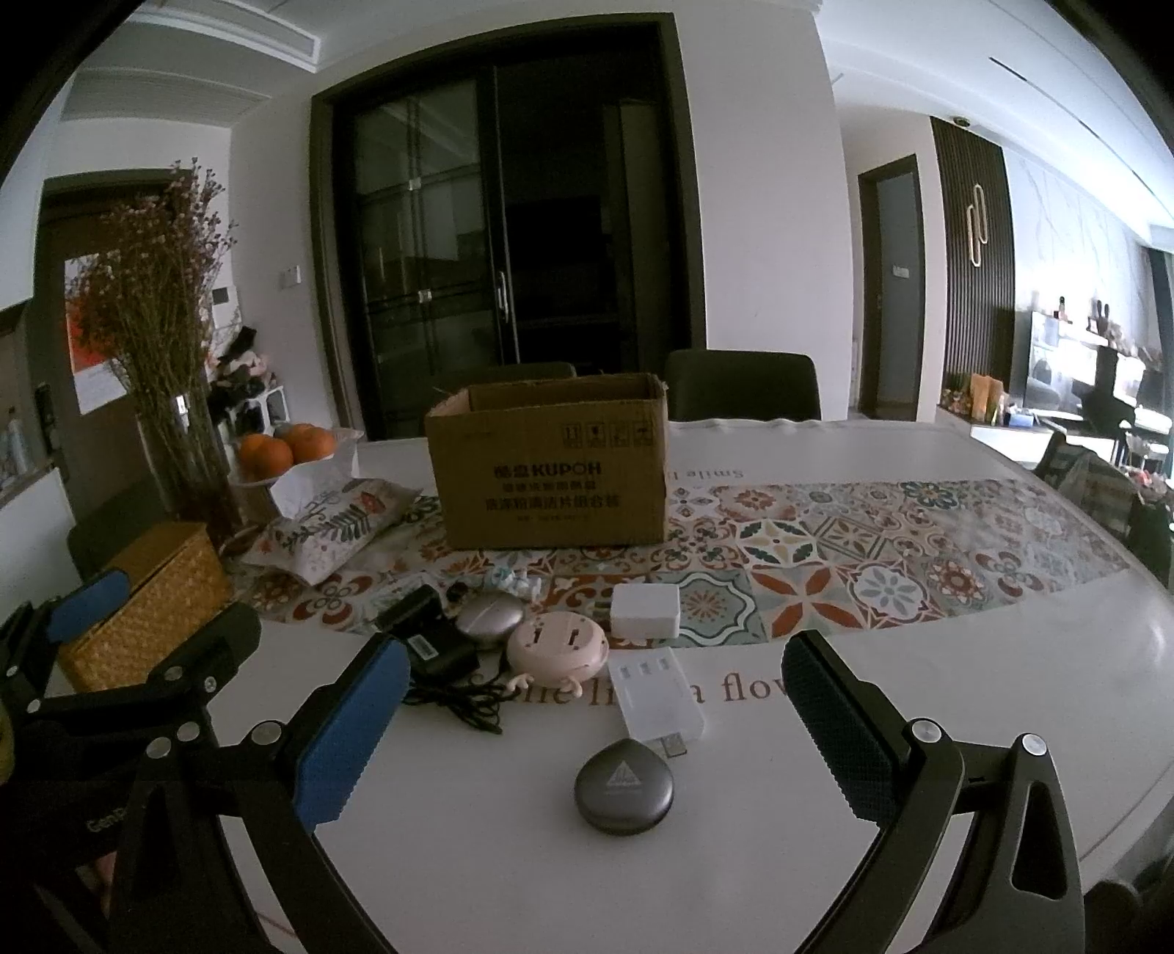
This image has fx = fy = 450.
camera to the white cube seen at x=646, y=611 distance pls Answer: approx. 33.7 centimetres
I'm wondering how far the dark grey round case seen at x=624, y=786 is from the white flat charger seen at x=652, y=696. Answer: approx. 7.6 centimetres
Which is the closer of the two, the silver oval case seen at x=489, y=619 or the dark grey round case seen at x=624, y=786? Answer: the dark grey round case
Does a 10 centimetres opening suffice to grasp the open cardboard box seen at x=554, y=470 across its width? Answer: no
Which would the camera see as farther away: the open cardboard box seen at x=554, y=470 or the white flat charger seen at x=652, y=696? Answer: the open cardboard box
